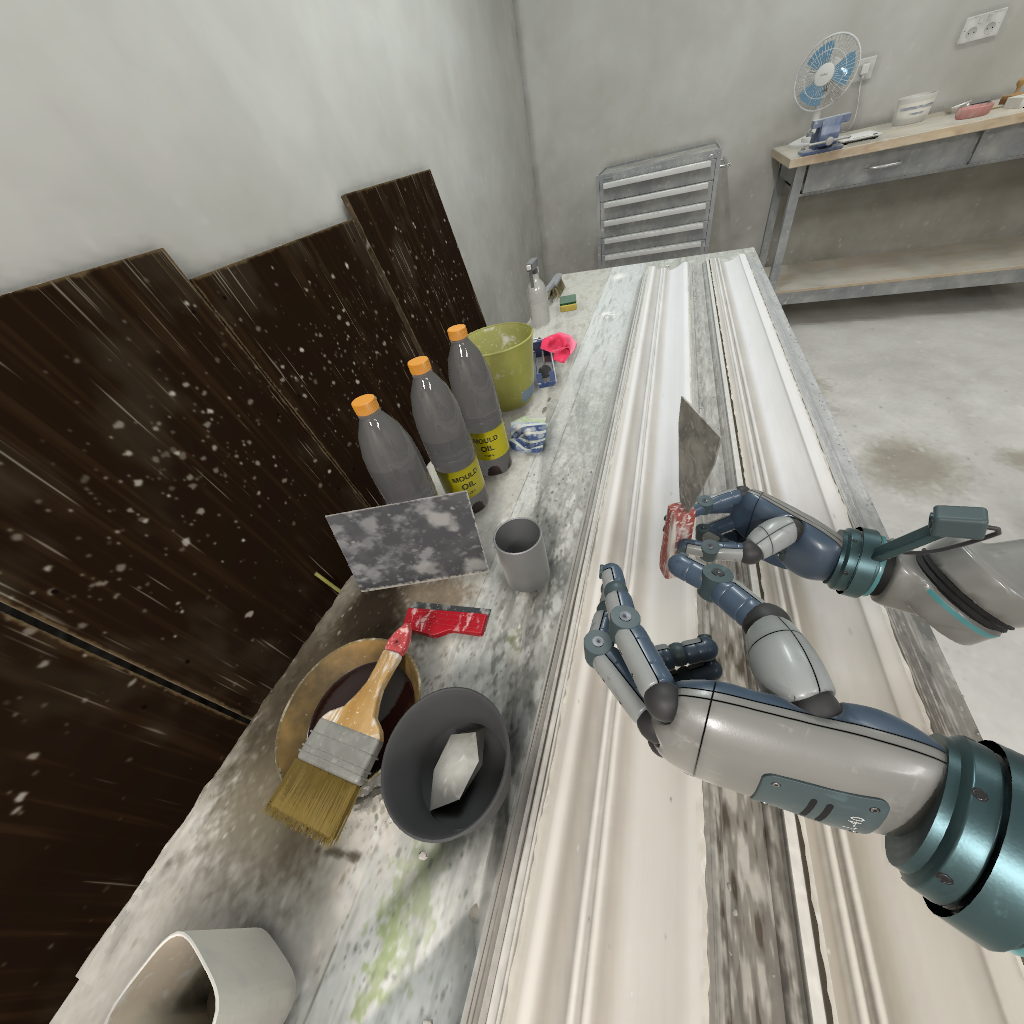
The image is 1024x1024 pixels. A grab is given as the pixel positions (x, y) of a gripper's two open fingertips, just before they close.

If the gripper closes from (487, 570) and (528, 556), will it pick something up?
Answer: No

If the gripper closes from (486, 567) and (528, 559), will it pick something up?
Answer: No

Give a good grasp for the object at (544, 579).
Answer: [[497, 570], [553, 551]]

